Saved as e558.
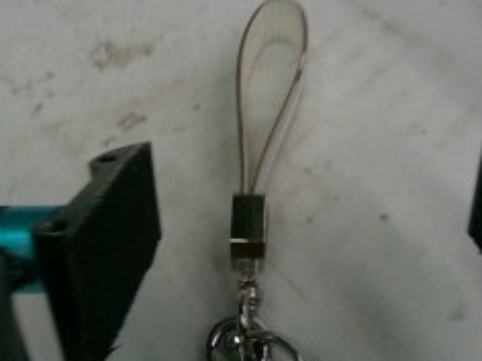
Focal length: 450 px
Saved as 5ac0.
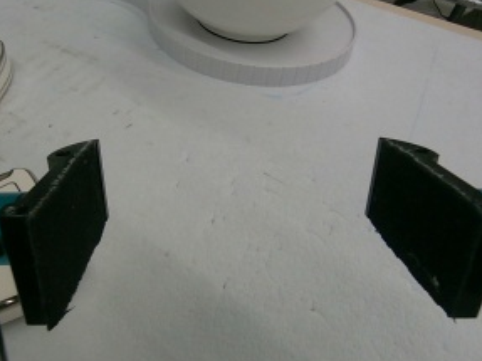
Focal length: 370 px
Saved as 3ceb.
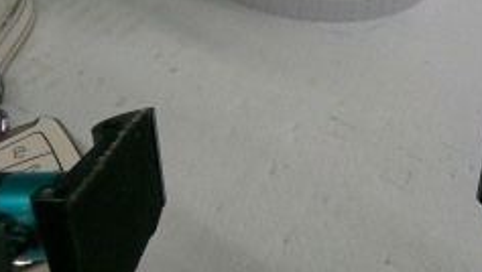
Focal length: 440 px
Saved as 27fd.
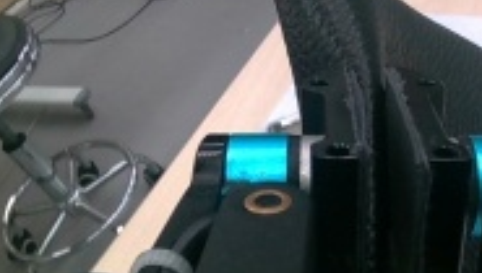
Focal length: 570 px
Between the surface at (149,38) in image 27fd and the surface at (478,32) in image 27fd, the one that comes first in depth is the surface at (478,32) in image 27fd.
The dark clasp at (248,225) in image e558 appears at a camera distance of 10.6 cm.
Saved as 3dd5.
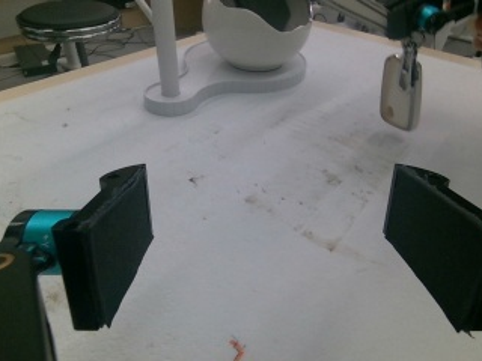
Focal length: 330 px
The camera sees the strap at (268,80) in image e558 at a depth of 15.2 cm.
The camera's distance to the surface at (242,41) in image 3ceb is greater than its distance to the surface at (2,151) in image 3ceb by 7.7 cm.
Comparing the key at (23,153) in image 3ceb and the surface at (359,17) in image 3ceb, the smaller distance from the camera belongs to the key at (23,153) in image 3ceb.
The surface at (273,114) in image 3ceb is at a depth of 20.7 cm.
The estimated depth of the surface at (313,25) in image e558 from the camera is 16.7 cm.
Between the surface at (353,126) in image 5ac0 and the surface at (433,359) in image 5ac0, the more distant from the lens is the surface at (353,126) in image 5ac0.
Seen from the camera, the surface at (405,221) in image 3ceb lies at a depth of 16.5 cm.
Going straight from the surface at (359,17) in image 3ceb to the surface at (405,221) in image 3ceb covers 14.0 cm.
